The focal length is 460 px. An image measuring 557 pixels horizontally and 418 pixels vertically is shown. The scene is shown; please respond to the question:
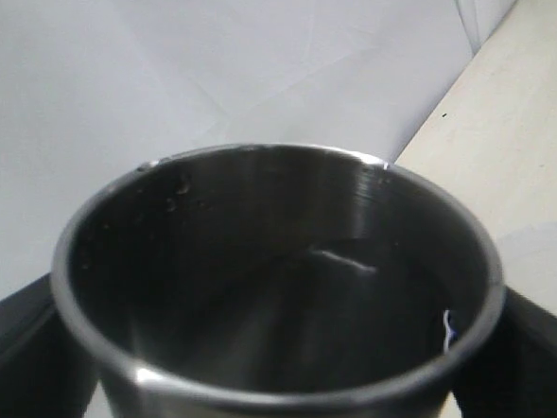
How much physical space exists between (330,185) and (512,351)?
2.51 inches

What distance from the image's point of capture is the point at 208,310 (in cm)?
14.3

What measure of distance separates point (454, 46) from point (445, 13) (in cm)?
4.7

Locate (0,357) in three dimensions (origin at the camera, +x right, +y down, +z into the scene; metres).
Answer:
(-0.040, 0.021, 0.069)

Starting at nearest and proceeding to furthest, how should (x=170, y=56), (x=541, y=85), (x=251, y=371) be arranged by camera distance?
(x=251, y=371) → (x=170, y=56) → (x=541, y=85)

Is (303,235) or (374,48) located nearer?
(303,235)

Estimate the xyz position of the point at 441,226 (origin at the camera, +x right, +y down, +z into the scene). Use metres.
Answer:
(0.038, 0.004, 0.109)

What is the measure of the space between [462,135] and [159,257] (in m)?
0.473

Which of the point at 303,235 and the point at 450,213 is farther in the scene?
the point at 303,235

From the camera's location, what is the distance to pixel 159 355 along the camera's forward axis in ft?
0.432

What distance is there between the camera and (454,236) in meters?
0.105

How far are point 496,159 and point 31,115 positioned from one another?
0.410 m

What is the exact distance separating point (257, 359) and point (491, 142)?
0.429 meters

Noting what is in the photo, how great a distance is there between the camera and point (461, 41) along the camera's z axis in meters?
0.628

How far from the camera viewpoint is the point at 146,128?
0.367 metres

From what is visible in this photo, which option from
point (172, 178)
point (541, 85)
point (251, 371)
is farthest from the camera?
point (541, 85)

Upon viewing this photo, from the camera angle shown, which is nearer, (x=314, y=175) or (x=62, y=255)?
(x=62, y=255)

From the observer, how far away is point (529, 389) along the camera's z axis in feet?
0.260

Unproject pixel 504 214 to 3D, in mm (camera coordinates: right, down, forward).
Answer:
(195, 4, 405)

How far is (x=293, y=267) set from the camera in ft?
0.474

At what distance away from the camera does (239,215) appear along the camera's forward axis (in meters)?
0.137

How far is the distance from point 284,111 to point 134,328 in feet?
1.182

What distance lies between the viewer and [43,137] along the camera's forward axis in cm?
32.0
